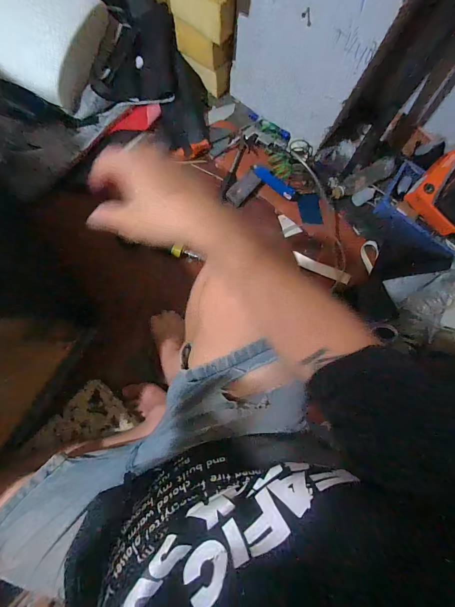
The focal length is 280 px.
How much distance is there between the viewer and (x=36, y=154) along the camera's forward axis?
0.743 meters

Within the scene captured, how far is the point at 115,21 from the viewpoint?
740 millimetres

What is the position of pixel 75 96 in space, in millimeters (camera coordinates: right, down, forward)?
(-391, -533, 726)

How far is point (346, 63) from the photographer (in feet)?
1.852

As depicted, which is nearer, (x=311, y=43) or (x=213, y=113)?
(x=311, y=43)

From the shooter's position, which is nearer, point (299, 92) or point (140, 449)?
point (140, 449)

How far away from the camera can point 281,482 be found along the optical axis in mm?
244

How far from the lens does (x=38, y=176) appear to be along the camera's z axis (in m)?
0.753

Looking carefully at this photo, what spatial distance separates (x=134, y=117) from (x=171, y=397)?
0.721 m

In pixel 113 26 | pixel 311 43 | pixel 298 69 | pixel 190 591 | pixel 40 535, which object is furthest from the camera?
pixel 113 26

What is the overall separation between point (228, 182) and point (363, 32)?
1.274 feet

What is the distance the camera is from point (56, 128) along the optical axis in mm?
735

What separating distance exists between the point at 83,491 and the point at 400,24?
1.056m

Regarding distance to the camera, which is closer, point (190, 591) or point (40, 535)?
point (190, 591)

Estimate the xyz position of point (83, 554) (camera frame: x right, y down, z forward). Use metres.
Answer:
(-0.173, 0.302, 0.338)

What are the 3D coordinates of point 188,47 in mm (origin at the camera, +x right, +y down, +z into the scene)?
(-98, -645, 709)

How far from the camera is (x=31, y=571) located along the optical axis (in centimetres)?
40.4

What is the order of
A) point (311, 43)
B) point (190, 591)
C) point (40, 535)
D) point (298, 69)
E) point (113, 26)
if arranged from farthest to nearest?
point (113, 26) > point (298, 69) > point (311, 43) > point (40, 535) > point (190, 591)

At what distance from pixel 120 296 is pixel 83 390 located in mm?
230

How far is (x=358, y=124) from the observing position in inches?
29.27

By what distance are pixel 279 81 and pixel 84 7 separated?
1.621ft

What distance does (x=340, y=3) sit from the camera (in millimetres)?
496

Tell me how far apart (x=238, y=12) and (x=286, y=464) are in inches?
33.82
